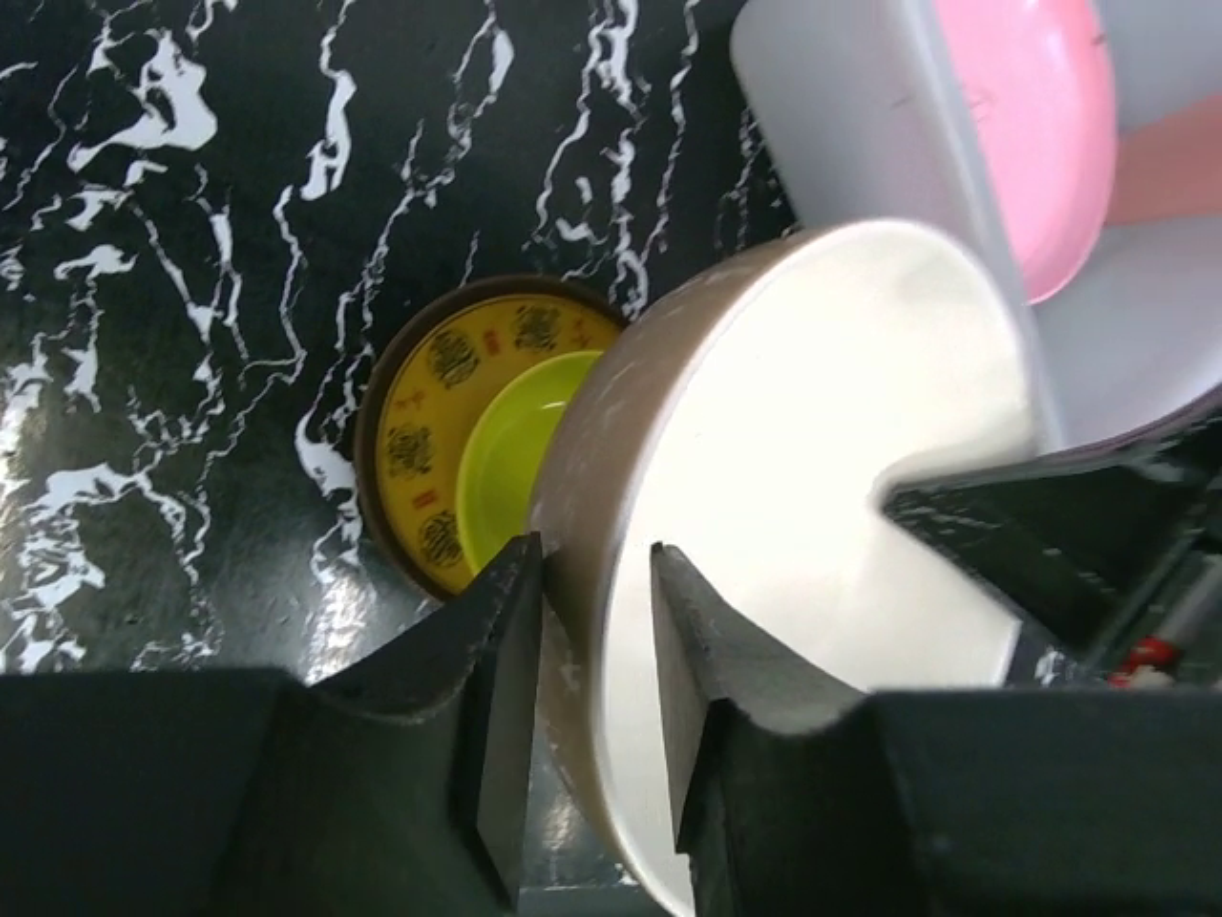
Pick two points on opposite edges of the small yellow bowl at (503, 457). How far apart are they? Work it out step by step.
True size ≈ 8.3 cm
Edge pixels: (464, 555), (551, 359)
Size in the image = √((551 − 464)² + (555 − 359)²) = 214 px
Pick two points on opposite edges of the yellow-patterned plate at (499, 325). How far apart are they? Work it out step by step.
True size ≈ 12.9 cm
Edge pixels: (380, 543), (540, 278)
Size in the image = √((540 − 380)² + (543 − 278)²) = 310 px
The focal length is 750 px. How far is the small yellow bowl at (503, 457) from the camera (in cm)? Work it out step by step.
Depth = focal length × true size ÷ size in the image = 750 × 8.3 ÷ 214 = 29.1 cm
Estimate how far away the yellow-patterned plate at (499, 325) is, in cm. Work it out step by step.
Depth = focal length × true size ÷ size in the image = 750 × 12.9 ÷ 310 = 31.2 cm
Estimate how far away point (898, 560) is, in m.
0.268
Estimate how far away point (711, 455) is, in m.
0.239
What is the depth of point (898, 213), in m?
0.324
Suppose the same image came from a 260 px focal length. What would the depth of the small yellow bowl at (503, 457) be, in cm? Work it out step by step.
Depth = focal length × true size ÷ size in the image = 260 × 8.3 ÷ 214 = 10.1 cm
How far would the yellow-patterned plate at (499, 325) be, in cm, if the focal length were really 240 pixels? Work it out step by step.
Depth = focal length × true size ÷ size in the image = 240 × 12.9 ÷ 310 = 10.0 cm
